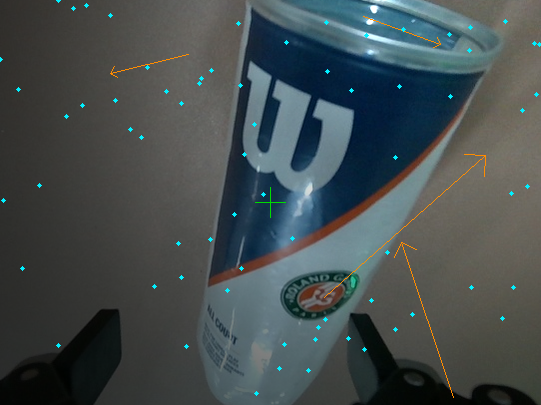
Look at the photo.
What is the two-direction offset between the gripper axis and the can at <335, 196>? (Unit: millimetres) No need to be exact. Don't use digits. thirty-three millimetres to the right and sixty-five millimetres up
